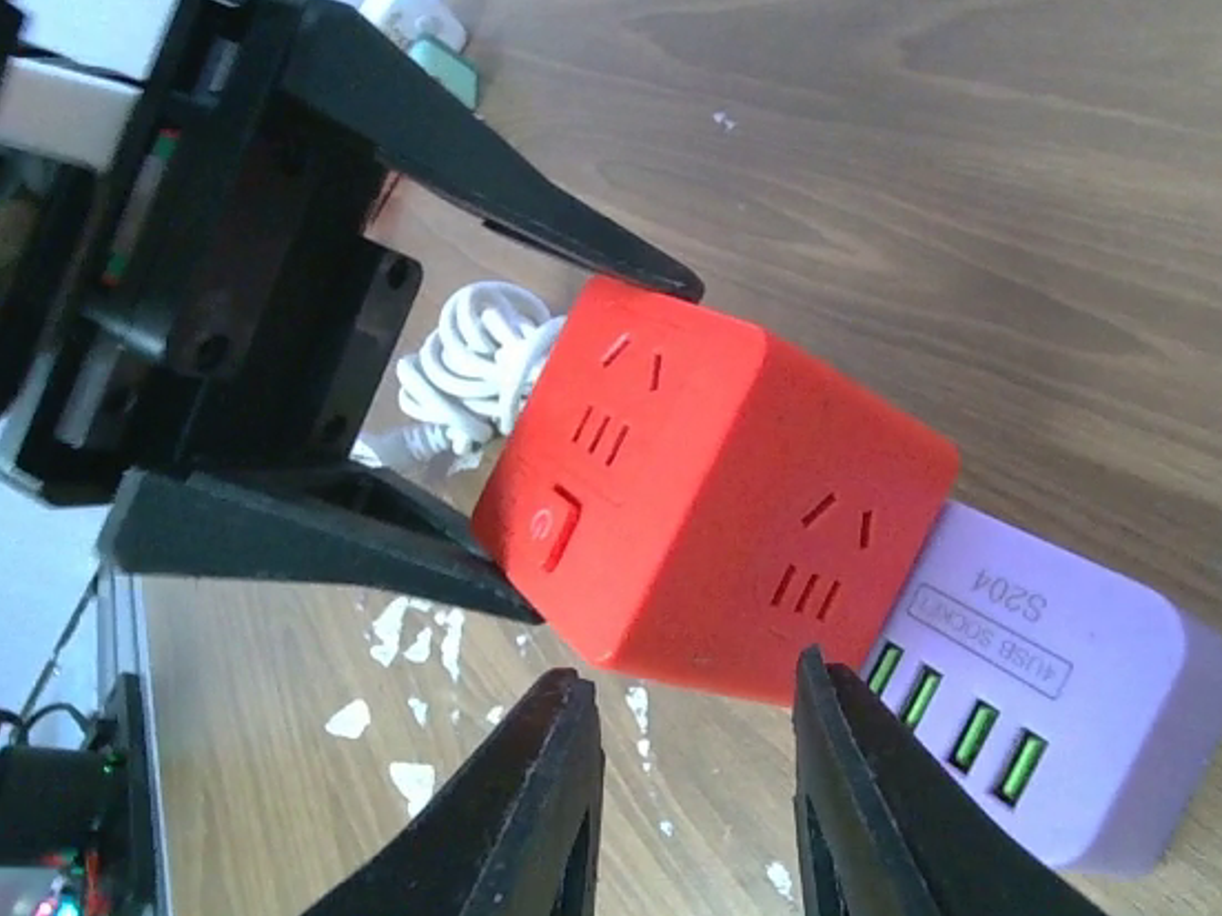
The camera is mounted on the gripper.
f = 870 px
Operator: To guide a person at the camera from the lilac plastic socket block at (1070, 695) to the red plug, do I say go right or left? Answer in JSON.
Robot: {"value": "left"}
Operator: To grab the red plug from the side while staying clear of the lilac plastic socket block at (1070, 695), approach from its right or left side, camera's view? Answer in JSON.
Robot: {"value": "left"}
